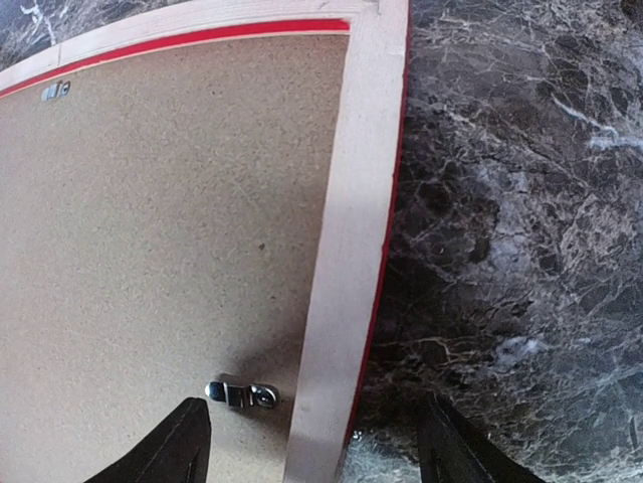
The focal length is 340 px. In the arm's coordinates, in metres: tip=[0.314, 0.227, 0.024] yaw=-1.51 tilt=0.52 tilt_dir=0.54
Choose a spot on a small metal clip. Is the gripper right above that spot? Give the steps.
Small metal clip: at (228, 391)
Where the gripper would land: (315, 414)
Error right in the picture ≈ -0.031 m
Error up in the picture ≈ 0.003 m
Picture right, in the arm's axes = (cos(yaw), sin(yaw)) = (cos(-1.51), sin(-1.51)) = (0.061, -0.998)
Picture up, in the arm's axes = (-sin(yaw), cos(yaw)) = (0.998, 0.061)
Move = error right × picture right + error up × picture up = -0.031 × (0.061, -0.998) + 0.003 × (0.998, 0.061) = (0.001, 0.031) m
Target = tip + move = (0.314, 0.227) + (0.001, 0.031) = (0.315, 0.258) m
Length of the move = √(0.001² + 0.031²) = 0.031 m
Lined up (within 0.02 m)? 0.031 ≥ 0.02, so no
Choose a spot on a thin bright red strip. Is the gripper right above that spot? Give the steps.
Thin bright red strip: at (338, 25)
Where the gripper would land: (315, 414)
Error right in the picture ≈ 0.008 m
Error up in the picture ≈ 0.124 m
Picture right, in the arm's axes = (cos(yaw), sin(yaw)) = (cos(-1.51), sin(-1.51)) = (0.061, -0.998)
Picture up, in the arm's axes = (-sin(yaw), cos(yaw)) = (0.998, 0.061)
Move = error right × picture right + error up × picture up = 0.008 × (0.061, -0.998) + 0.124 × (0.998, 0.061) = (0.124, 0.000) m
Target = tip + move = (0.314, 0.227) + (0.124, 0.000) = (0.438, 0.227) m
Length of the move = √(0.124² + 0.000²) = 0.124 m
Lined up (within 0.02 m)? 0.124 ≥ 0.02, so no
